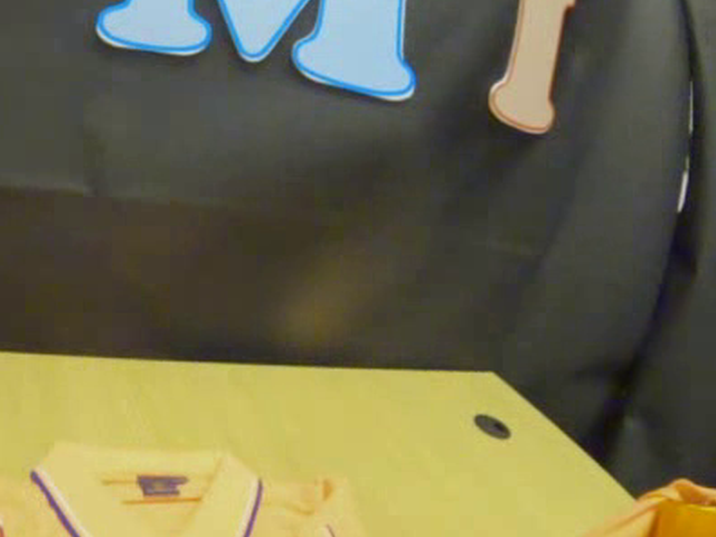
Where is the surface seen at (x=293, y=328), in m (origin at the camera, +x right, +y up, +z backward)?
(-0.082, -0.086, -0.737)

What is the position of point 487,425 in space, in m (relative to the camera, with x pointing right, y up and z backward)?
(0.186, -0.219, -0.741)

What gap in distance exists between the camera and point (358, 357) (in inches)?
31.81

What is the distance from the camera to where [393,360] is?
84.3cm

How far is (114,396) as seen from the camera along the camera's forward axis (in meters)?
0.52

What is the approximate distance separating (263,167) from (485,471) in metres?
0.46

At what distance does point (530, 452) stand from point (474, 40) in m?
0.59

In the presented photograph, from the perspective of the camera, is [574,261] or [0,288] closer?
[0,288]

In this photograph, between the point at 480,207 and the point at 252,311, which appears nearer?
the point at 252,311

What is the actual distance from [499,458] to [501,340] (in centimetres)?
31.3

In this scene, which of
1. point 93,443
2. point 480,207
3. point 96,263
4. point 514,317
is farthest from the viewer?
point 514,317

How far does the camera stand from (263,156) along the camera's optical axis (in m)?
0.64

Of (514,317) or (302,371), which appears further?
(514,317)

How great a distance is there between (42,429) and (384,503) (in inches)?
12.79

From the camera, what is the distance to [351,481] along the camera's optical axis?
1.700 feet

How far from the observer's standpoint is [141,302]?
62.5 cm

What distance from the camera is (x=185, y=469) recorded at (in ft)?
1.42

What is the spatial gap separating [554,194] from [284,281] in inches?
19.13

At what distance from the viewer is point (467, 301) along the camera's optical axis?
871mm

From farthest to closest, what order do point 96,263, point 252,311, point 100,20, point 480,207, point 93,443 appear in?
point 480,207 → point 252,311 → point 96,263 → point 100,20 → point 93,443

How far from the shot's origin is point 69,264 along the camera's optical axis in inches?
22.40

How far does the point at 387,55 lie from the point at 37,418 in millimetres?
604

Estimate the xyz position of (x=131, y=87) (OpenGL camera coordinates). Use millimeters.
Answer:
(-218, 222, -551)
